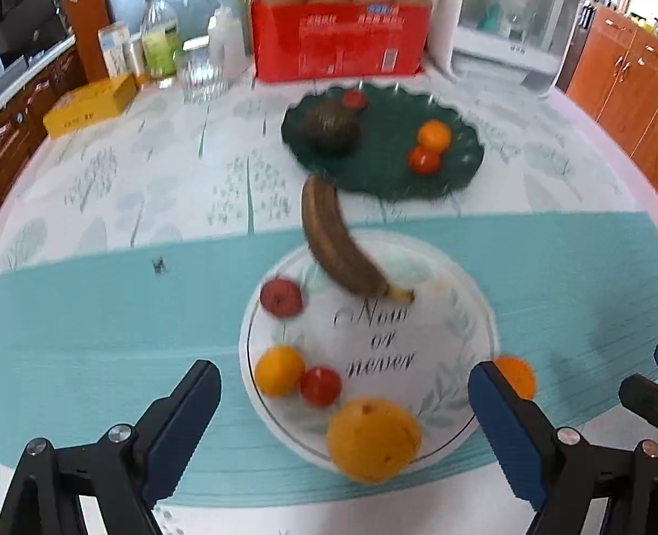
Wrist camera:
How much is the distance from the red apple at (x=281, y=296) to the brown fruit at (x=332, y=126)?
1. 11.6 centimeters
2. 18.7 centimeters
2.
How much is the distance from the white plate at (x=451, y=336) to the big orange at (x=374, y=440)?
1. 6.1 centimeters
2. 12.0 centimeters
2.
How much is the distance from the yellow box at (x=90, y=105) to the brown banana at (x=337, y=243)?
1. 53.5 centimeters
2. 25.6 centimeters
1.
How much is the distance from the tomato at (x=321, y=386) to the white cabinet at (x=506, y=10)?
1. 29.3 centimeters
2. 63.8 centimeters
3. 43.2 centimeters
2.
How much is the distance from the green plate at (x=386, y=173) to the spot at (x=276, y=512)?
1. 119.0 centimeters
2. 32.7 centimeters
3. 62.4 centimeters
2.
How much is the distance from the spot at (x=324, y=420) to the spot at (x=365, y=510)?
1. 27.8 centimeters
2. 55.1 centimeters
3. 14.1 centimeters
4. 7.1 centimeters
4.
